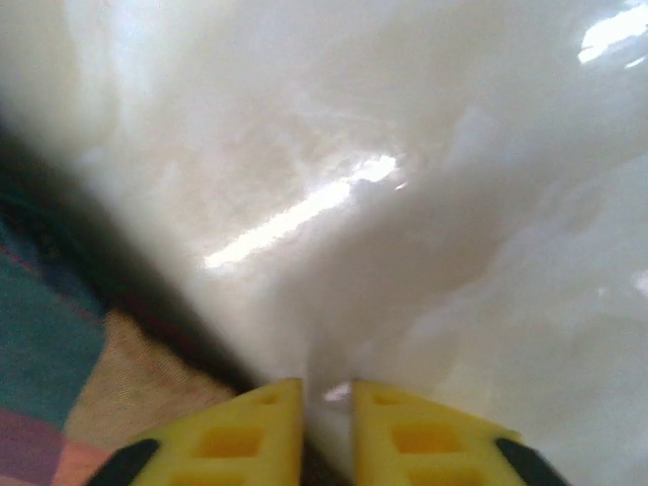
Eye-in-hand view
What's the depth to the spot at pixel column 108, row 450?
a: 4.0 inches b: 7.6 inches
a
I need to know if the spot at pixel column 382, row 147 is closer than 3.8 inches to the camera.
a: No b: Yes
b
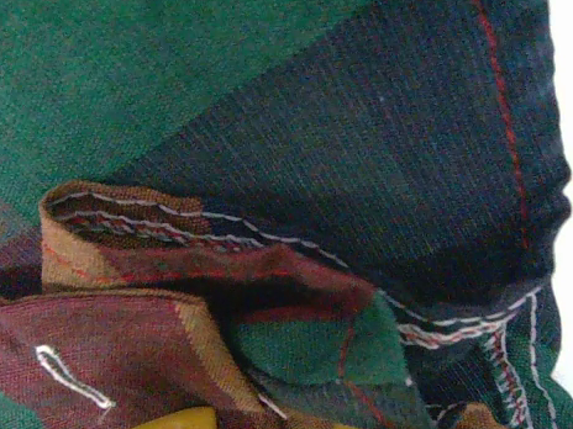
What's the depth to the spot at pixel column 356, row 318?
a: 5.3 inches b: 3.3 inches
b
I need to know if the spot at pixel column 479, row 327 is closer than 6 inches to the camera.
a: Yes b: No
a
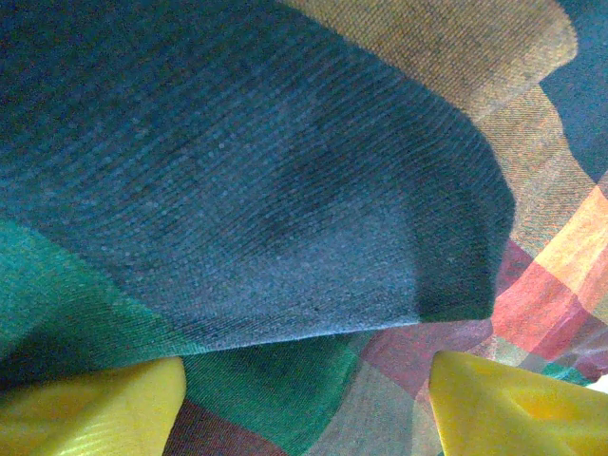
What's the depth to the spot at pixel column 312, row 150?
a: 2.7 inches b: 1.4 inches
a
I need to know if the spot at pixel column 366, row 86 is closer than 1.1 inches to the camera.
a: Yes b: No
b
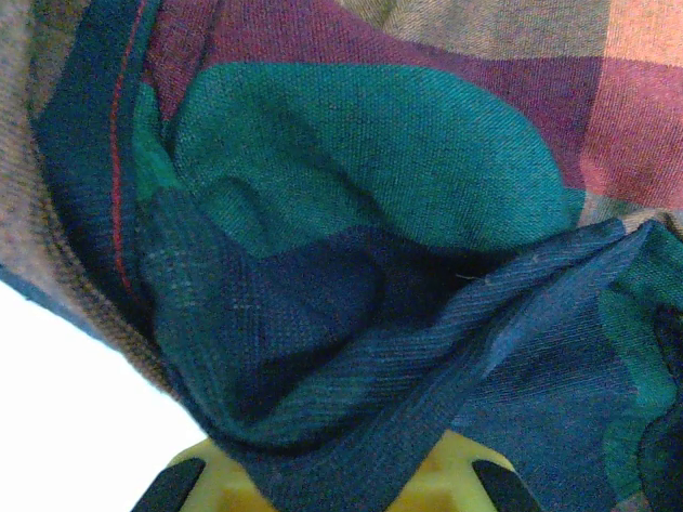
What's the depth to the spot at pixel column 181, row 139?
a: 3.5 inches b: 5.8 inches
a
I need to know if the spot at pixel column 560, row 469 is closer than 7.5 inches to the camera.
a: No b: Yes
b
